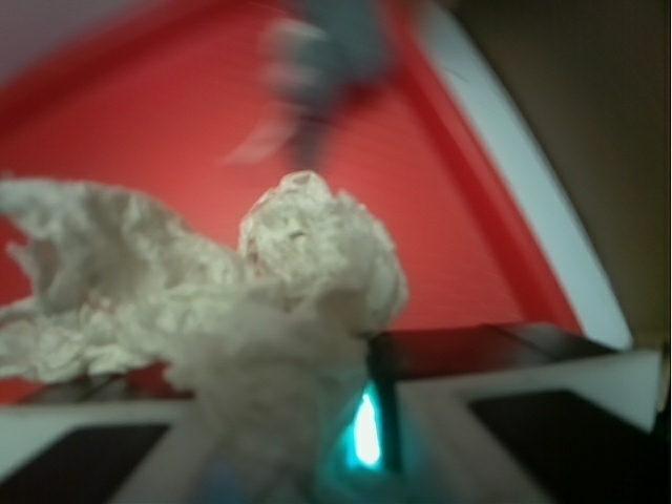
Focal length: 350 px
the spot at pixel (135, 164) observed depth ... 18 centimeters
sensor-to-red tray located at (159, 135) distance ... 18 centimeters
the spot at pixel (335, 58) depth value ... 17 centimeters
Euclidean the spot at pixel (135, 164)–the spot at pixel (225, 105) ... 6 centimeters
